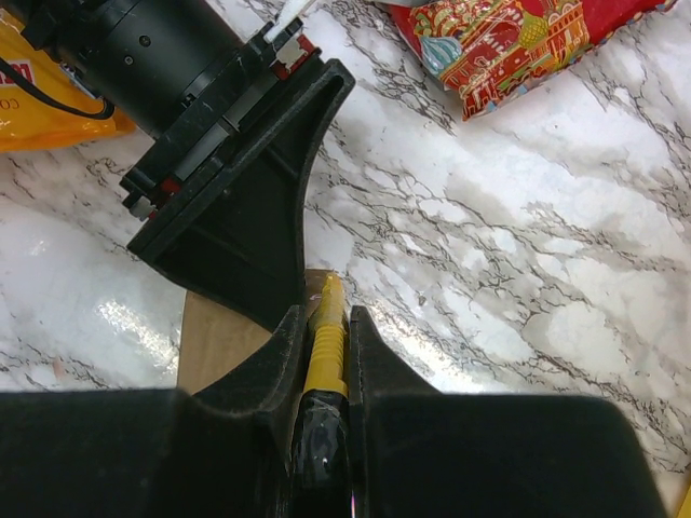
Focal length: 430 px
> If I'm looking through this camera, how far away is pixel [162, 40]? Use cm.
15.0 cm.
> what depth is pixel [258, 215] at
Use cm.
16.7 cm.
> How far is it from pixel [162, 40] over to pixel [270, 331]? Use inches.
4.9 in.
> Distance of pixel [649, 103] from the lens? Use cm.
31.6 cm.
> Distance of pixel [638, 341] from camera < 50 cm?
Yes.
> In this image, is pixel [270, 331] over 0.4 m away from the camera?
No.
